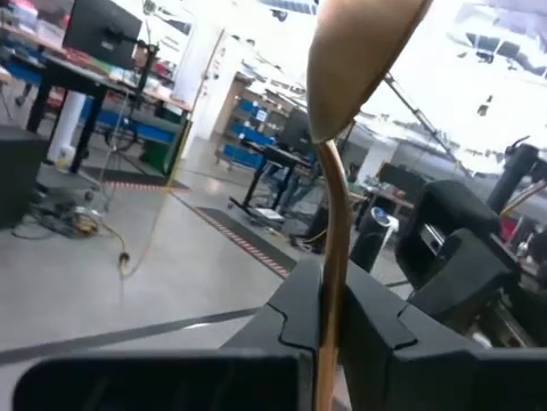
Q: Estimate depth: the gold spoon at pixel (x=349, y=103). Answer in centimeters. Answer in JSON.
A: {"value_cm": 6.9}
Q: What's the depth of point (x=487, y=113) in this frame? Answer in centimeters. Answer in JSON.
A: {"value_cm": 436.8}
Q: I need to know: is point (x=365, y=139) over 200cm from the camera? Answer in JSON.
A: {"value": true}
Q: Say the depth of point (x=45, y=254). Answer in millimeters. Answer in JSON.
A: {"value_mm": 2117}
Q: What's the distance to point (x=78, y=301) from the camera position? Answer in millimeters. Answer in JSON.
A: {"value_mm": 1853}
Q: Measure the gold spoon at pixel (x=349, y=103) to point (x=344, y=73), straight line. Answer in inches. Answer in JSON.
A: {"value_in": 0.2}
